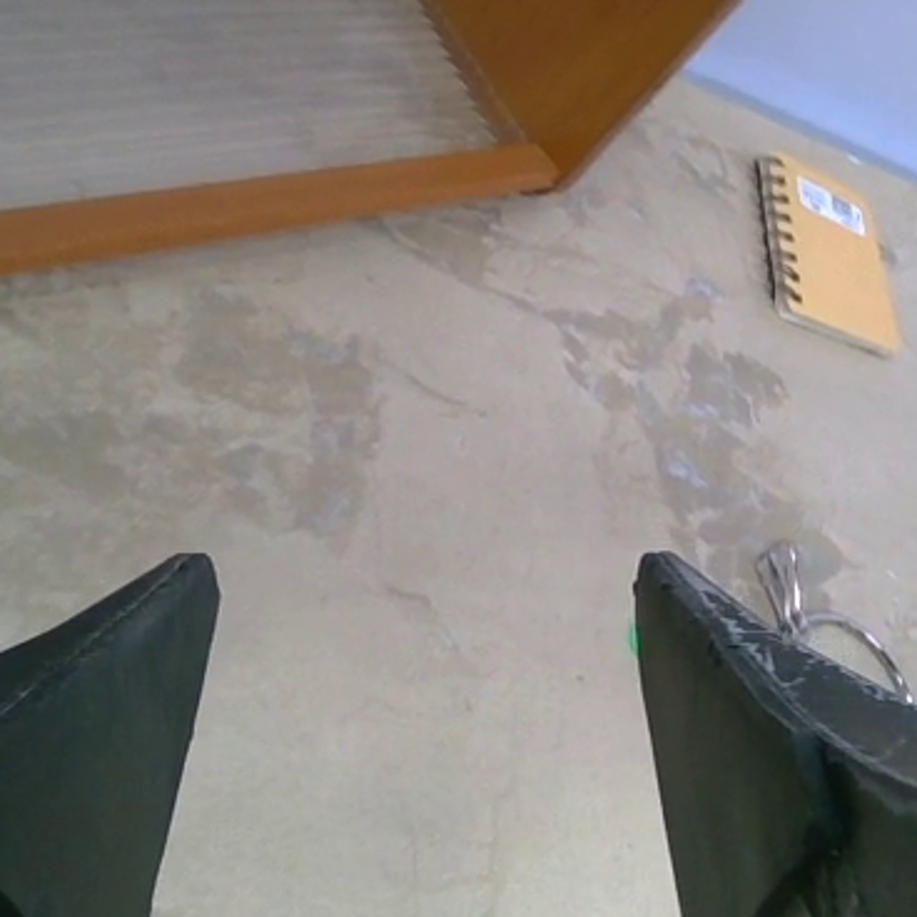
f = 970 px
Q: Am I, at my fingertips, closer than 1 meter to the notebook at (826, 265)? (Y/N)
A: Y
